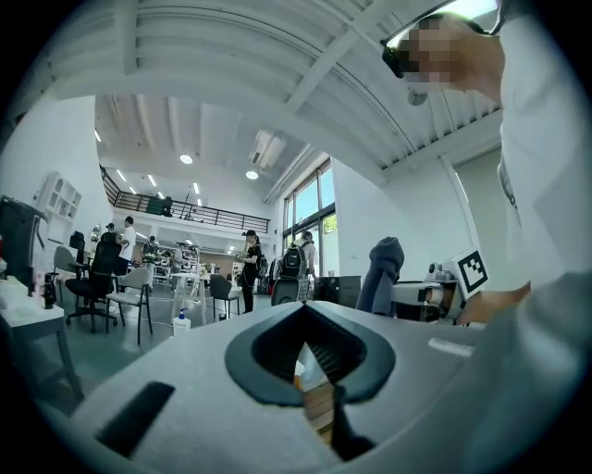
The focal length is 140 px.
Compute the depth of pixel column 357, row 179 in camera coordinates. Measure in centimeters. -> 280.0
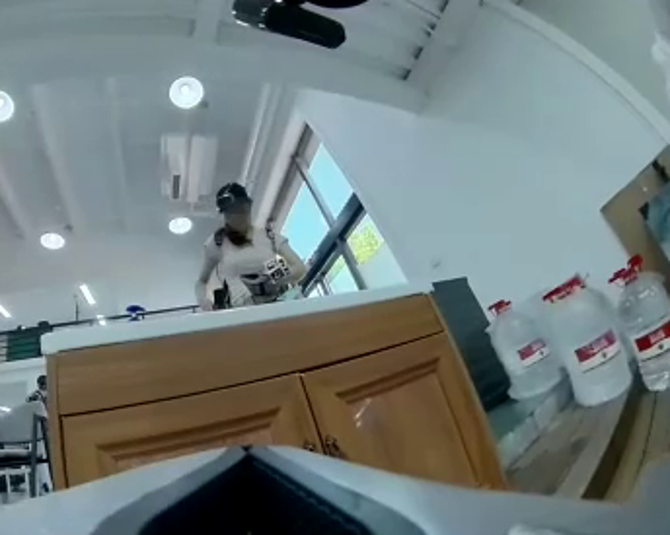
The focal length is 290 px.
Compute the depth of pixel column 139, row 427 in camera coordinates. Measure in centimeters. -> 22.3
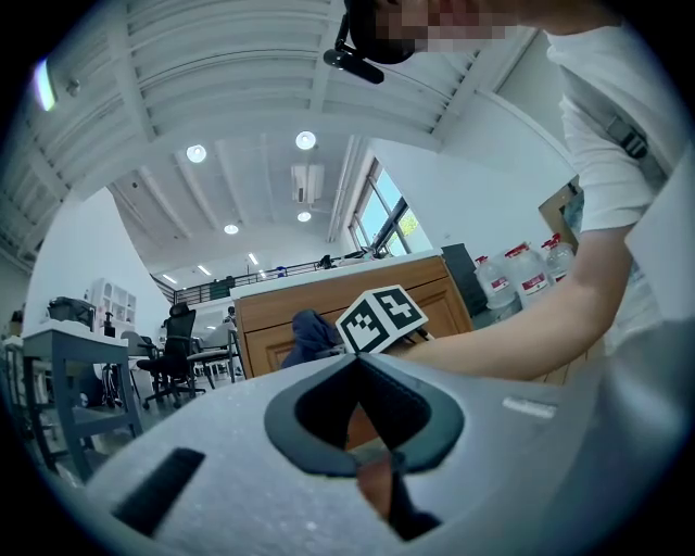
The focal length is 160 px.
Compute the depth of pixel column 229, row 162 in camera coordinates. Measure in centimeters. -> 292.6
